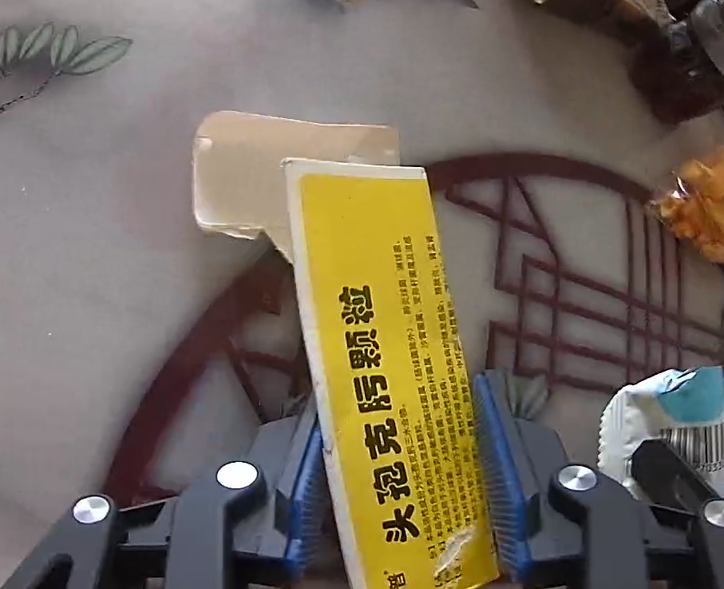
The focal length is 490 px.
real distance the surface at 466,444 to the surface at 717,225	21.1 cm.
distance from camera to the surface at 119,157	14.5 cm.
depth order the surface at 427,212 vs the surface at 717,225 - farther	The surface at 717,225.
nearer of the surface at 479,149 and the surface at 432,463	The surface at 432,463.
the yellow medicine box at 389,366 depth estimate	10.6 cm.
